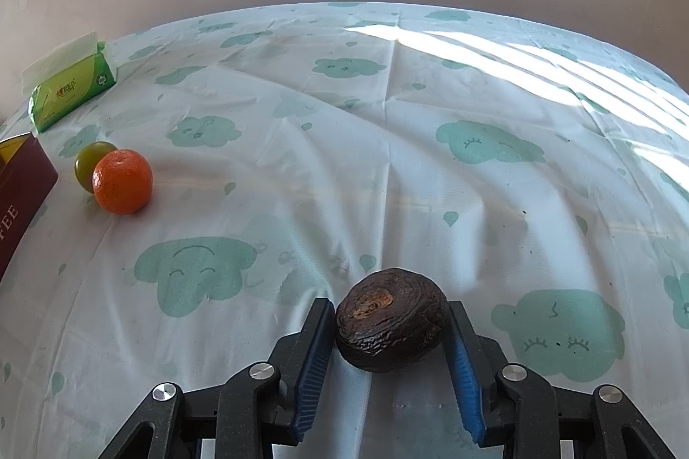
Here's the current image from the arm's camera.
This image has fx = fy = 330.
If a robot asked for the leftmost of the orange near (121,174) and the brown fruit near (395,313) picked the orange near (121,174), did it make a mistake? no
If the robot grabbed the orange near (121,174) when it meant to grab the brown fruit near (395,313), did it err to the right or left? left
